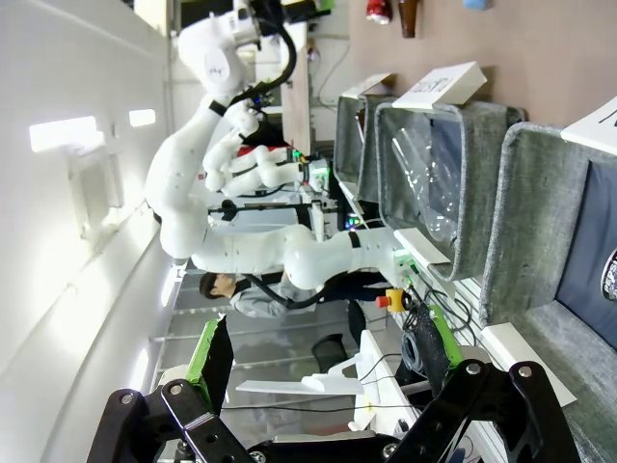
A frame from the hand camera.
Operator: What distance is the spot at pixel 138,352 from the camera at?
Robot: about 322.9 centimeters
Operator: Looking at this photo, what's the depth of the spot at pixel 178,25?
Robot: about 503.4 centimeters
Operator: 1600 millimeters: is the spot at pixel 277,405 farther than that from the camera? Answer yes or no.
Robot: yes
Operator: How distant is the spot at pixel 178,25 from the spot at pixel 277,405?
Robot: about 599.4 centimeters
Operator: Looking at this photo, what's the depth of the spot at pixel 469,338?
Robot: about 75.8 centimeters
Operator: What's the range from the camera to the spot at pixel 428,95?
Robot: about 42.4 centimeters
